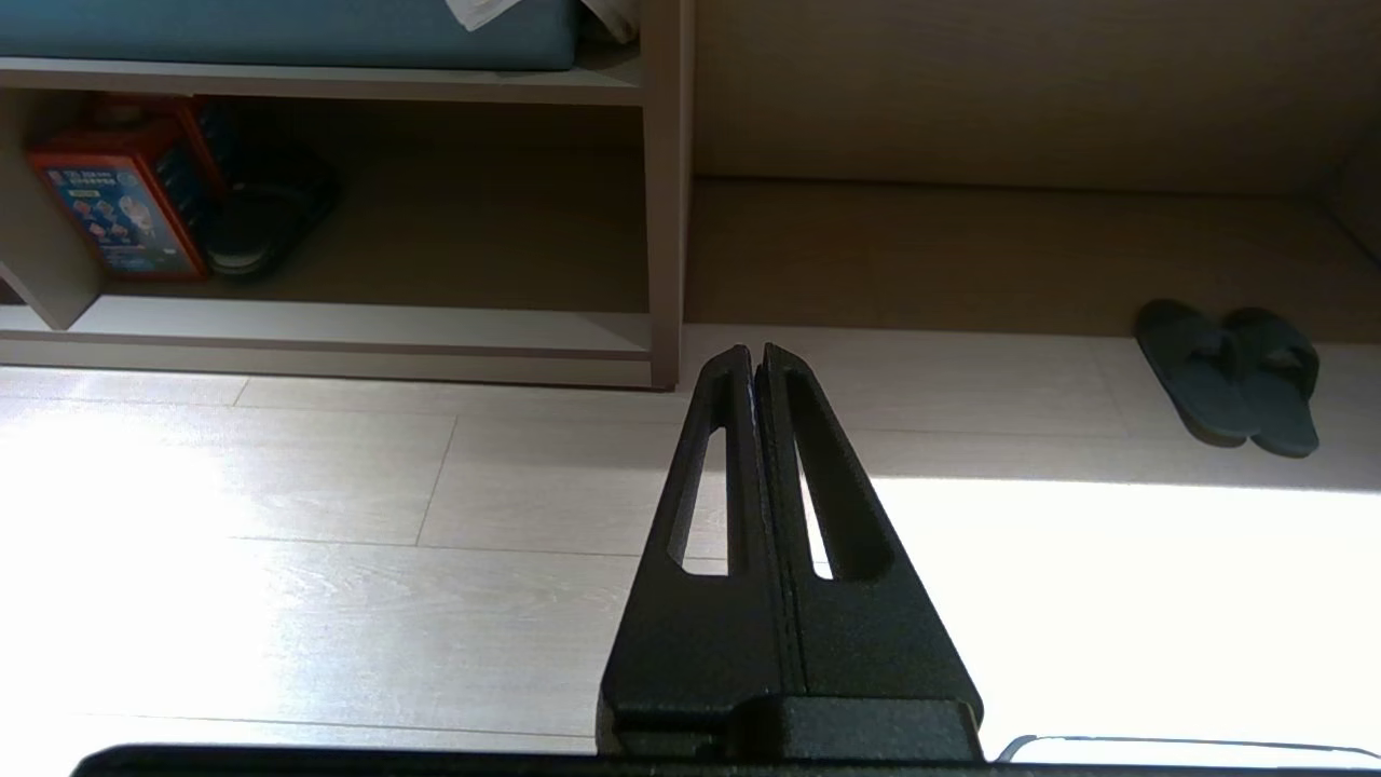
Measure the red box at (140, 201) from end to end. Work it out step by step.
True span: about 16.4 cm
Endpoints: (79, 230), (199, 174)
Span in pixels = sqrt((199 - 79)^2 + (230 - 174)^2) = 132 px
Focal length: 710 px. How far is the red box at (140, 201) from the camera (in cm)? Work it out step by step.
Distance = focal length * true span / span in pixels = 710 * 16.4 / 132 = 88.2 cm
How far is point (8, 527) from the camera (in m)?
0.813
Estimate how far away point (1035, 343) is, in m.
1.026
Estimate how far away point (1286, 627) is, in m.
0.756
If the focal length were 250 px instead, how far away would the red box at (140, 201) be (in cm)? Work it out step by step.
Distance = focal length * true span / span in pixels = 250 * 16.4 / 132 = 31.1 cm
